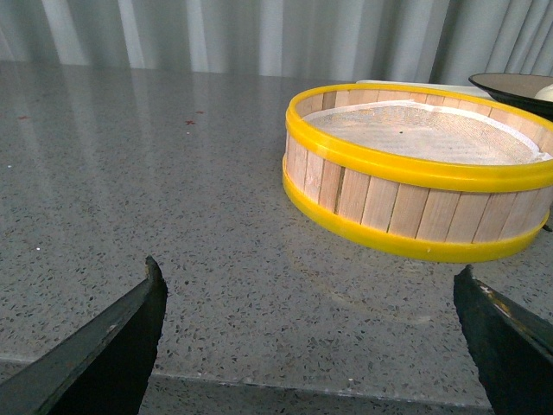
The off-white bun is on the left or the right of the end effector?
Answer:
right
If we only count the gripper's forward direction, how far is the off-white bun from the fingertips?
Answer:
32.8 cm
